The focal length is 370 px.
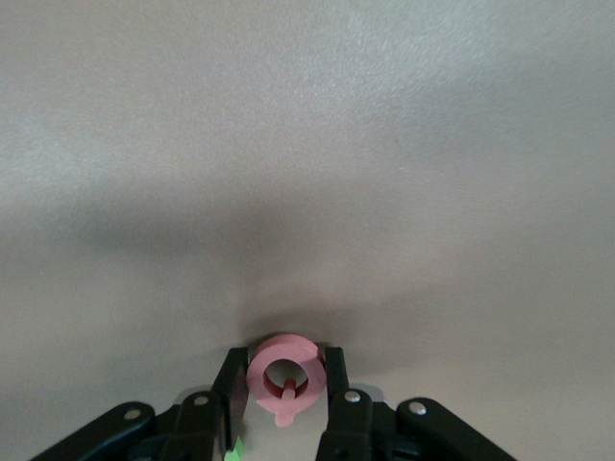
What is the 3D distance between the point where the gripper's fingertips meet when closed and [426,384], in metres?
0.07

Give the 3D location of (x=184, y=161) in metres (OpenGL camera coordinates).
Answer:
(-0.048, 0.027, -0.143)

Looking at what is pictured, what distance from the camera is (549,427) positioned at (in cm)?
17.8

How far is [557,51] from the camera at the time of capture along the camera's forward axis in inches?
5.45

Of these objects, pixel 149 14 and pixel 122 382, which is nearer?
pixel 149 14

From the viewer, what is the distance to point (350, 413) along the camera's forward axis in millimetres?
108

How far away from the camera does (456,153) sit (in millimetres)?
146

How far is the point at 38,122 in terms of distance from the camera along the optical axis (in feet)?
0.45

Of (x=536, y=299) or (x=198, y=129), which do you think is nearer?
(x=198, y=129)

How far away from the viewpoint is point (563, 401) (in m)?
0.17

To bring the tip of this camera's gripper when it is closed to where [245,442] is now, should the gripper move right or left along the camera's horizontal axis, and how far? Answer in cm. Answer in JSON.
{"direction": "left", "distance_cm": 1.9}

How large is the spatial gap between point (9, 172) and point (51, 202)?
0.060 ft

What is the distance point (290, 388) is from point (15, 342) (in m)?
0.12

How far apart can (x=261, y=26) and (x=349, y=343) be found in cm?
13.2

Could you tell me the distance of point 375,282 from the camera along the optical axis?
0.16 metres

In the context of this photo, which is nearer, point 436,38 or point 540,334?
point 436,38

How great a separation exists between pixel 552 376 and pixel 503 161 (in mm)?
104

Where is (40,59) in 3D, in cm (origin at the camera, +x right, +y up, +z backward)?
(-9.7, 6.3, -13.3)

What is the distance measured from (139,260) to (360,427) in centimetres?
10.7

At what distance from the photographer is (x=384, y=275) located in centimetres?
15.7

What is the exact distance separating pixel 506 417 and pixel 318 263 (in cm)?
12.0

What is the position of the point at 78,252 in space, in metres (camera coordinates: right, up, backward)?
(-0.094, -0.008, -0.150)

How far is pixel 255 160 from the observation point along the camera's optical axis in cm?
14.4

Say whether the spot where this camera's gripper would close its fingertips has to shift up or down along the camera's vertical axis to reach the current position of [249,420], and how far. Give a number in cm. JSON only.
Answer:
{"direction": "down", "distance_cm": 2.7}

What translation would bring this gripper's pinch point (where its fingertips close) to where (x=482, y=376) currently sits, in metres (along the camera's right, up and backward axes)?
(0.091, -0.007, -0.006)
